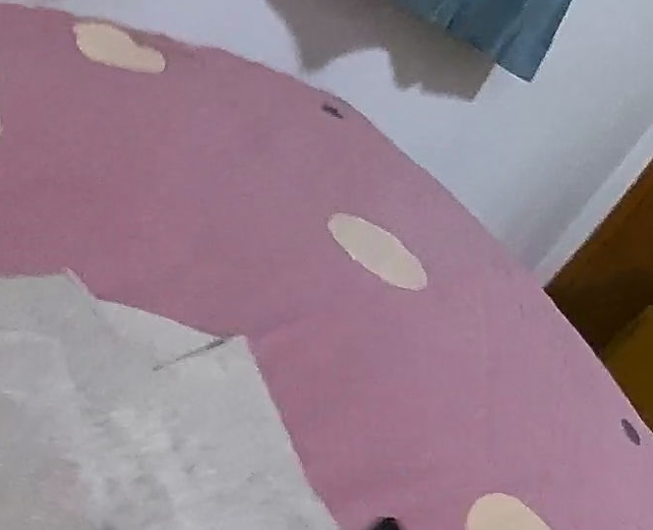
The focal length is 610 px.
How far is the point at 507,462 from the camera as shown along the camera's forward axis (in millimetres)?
383

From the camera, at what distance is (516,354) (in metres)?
0.540

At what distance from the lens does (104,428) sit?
21.2 cm

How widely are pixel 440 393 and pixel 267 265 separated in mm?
143

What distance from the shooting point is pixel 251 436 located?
0.835 feet

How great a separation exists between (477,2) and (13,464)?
91.1 centimetres

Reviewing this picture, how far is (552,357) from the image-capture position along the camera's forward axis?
591 millimetres

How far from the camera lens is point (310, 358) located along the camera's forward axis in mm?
339

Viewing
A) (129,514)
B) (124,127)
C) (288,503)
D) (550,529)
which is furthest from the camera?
(124,127)

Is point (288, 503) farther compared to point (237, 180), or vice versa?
point (237, 180)

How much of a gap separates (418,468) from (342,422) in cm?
5.3

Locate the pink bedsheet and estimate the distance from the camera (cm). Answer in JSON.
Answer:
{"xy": [79, 170], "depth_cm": 35.2}

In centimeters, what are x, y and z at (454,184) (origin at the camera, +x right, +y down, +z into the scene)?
(31.7, -20.0, 145.3)

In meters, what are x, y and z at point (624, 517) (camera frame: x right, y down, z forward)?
(0.263, 0.190, 0.434)

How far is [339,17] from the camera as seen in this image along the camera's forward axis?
89.0cm

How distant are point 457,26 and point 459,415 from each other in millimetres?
703

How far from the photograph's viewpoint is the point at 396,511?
0.930 ft

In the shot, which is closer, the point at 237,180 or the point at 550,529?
the point at 550,529
